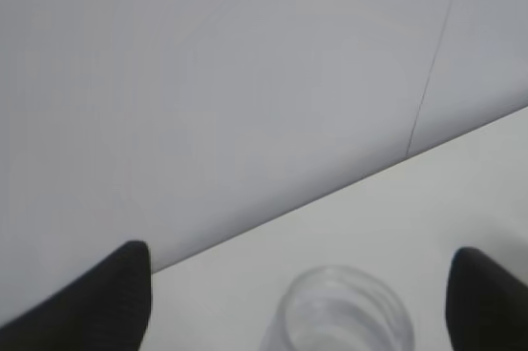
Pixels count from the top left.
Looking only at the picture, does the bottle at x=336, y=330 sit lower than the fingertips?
yes

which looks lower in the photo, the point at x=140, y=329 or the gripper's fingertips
the point at x=140, y=329

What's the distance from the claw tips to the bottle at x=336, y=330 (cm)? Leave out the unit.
19.6

